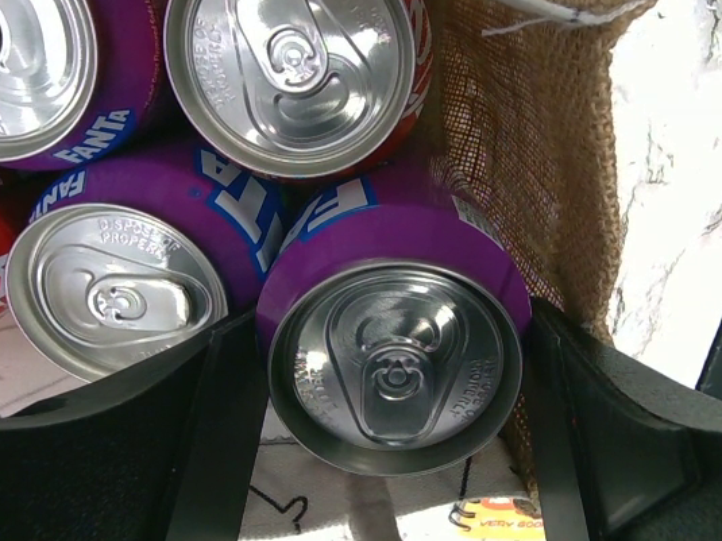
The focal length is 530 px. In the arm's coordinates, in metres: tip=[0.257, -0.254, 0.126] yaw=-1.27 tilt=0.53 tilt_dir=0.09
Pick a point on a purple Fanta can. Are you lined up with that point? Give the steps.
Purple Fanta can: pixel (394, 304)
Where the gripper would land: (399, 306)
Error right in the picture ≈ -0.004 m
Error up in the picture ≈ 0.019 m
Picture right, in the arm's axes = (cos(yaw), sin(yaw)) = (cos(-1.27), sin(-1.27)) = (0.296, -0.955)
Picture up, in the arm's axes = (-sin(yaw), cos(yaw)) = (0.955, 0.296)
Move = error right × picture right + error up × picture up = -0.004 × (0.296, -0.955) + 0.019 × (0.955, 0.296) = (0.017, 0.009) m
Target = tip + move = (0.257, -0.254) + (0.017, 0.009) = (0.274, -0.245) m
Distance to move = √(0.017² + 0.009²) = 0.019 m
Lined up (within 0.02 m)? 0.019 < 0.02, so yes
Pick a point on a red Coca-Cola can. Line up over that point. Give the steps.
Red Coca-Cola can: pixel (301, 74)
Where the gripper would land: (399, 306)
Error right in the picture ≈ -0.021 m
Error up in the picture ≈ 0.063 m
Picture right, in the arm's axes = (cos(yaw), sin(yaw)) = (cos(-1.27), sin(-1.27)) = (0.296, -0.955)
Picture up, in the arm's axes = (-sin(yaw), cos(yaw)) = (0.955, 0.296)
Move = error right × picture right + error up × picture up = -0.021 × (0.296, -0.955) + 0.063 × (0.955, 0.296) = (0.054, 0.039) m
Target = tip + move = (0.257, -0.254) + (0.054, 0.039) = (0.311, -0.215) m
Distance to move = √(0.054² + 0.039²) = 0.067 m
Lined up to begin with (within 0.02 m)? 0.067 ≥ 0.02, so no
